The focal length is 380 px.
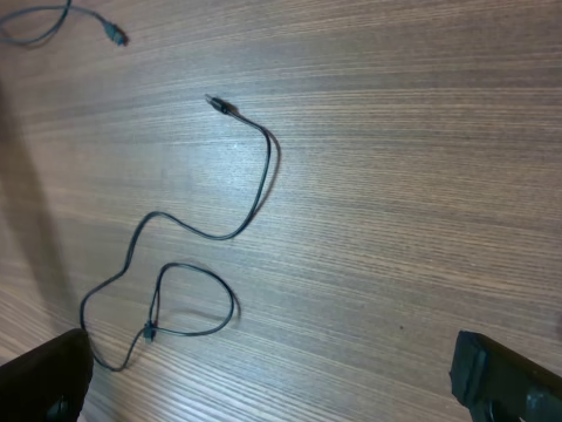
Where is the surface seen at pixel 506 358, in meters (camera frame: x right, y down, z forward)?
(0.046, 0.030, 0.078)

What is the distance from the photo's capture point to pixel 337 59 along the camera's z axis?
1.091 feet

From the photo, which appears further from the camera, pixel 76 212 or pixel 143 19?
pixel 76 212

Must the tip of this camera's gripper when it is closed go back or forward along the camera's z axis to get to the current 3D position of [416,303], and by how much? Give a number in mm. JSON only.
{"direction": "forward", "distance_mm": 204}

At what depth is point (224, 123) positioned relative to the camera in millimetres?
386

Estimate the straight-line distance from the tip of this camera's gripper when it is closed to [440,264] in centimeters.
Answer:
23.2

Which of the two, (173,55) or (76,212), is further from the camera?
(76,212)

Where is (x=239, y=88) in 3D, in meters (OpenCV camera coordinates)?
(-0.041, -0.122, 0.379)

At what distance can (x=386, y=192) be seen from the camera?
311 millimetres

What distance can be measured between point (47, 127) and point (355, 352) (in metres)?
0.499

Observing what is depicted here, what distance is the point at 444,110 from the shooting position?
29.2 cm

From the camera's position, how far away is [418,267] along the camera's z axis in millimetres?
298

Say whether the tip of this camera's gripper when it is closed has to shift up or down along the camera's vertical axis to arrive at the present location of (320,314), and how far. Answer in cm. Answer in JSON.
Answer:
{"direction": "down", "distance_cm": 5.6}

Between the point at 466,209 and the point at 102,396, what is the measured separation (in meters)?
0.459

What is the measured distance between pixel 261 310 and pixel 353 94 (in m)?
0.213

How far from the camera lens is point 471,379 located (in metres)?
0.089

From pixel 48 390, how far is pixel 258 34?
0.361m

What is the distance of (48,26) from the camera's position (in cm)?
52.9

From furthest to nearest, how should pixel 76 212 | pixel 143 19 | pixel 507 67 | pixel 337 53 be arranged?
pixel 76 212, pixel 143 19, pixel 337 53, pixel 507 67

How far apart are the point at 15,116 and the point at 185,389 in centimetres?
47.3

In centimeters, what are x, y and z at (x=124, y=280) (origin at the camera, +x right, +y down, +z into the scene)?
(-18.4, 8.2, 44.7)

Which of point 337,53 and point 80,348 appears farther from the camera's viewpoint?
point 337,53

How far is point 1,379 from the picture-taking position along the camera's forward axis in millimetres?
66

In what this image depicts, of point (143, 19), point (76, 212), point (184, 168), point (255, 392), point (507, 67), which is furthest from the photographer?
point (76, 212)

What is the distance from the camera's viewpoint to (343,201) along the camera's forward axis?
32.7 centimetres

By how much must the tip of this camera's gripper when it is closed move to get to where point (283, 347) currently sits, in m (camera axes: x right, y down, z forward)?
(0.004, 0.091, 0.255)

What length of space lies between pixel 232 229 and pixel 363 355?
167 mm
